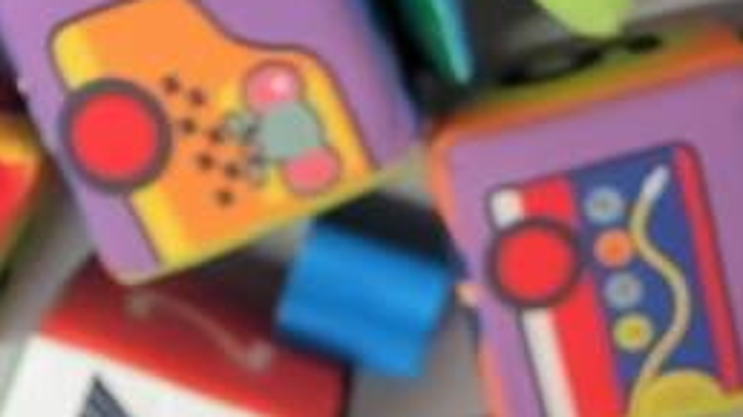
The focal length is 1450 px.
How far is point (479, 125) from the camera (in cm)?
33.4
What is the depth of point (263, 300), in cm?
41.6
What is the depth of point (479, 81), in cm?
39.1
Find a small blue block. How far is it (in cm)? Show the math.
Location: (367, 300)
Endpoints: (289, 274), (439, 325)
Apparent size = √((439 - 289)² + (325 - 274)²) = 158 px
Physical size ≈ 4.2 cm
Distance from the camera = focal length · physical size / apparent size = 1450 · 4.2 / 158 = 38.5 cm
